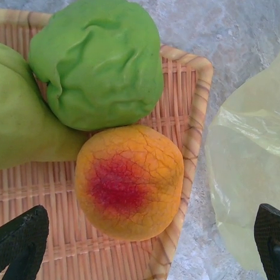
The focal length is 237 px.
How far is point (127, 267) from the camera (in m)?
0.146
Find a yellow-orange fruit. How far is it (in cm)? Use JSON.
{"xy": [130, 182], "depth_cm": 10.9}
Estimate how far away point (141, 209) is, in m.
0.110
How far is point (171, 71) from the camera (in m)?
0.171
